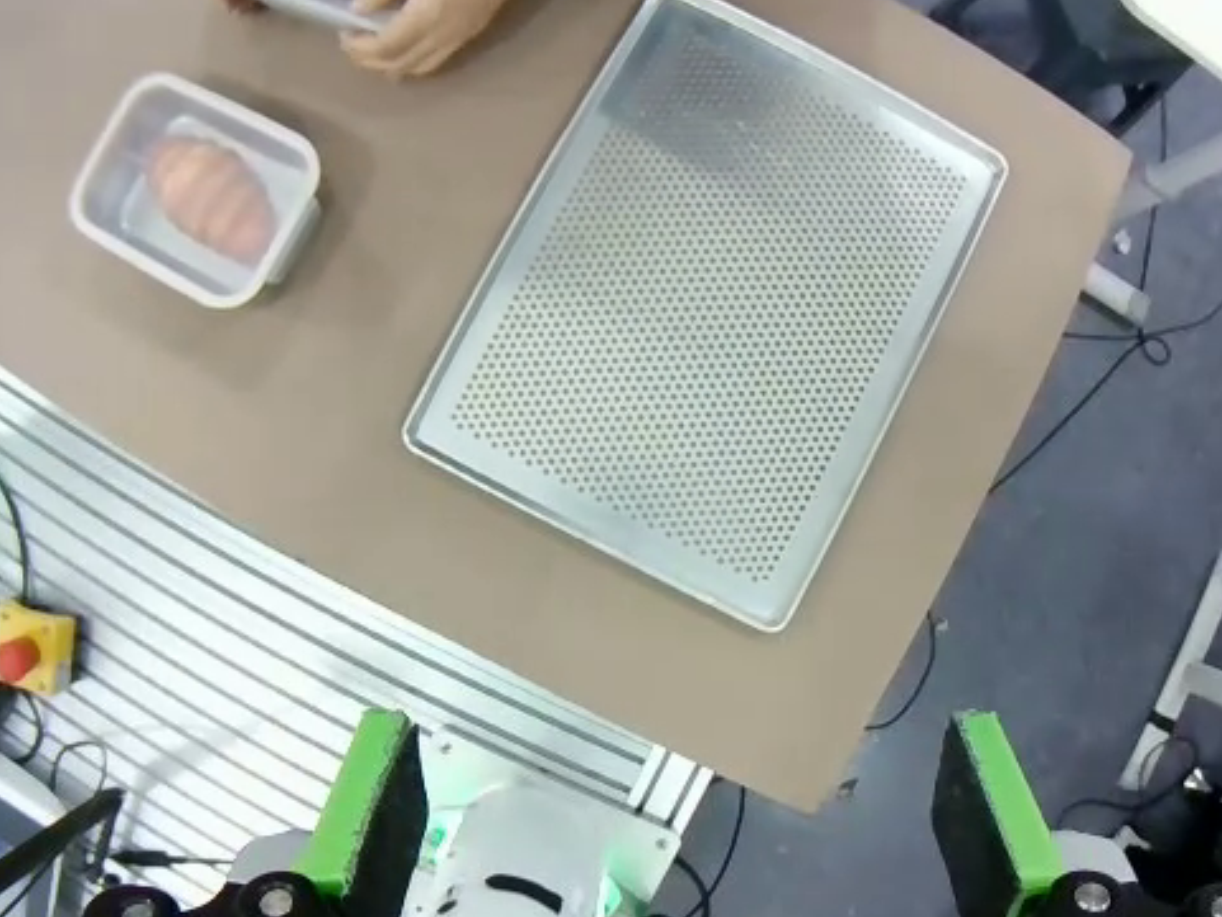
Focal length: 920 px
Input: How far from the camera would you say the perforated metal tray is in inches?
Output: 25.6 in
Input: how wide would u say the perforated metal tray is
(Unit: inches)
Output: 12.1 in
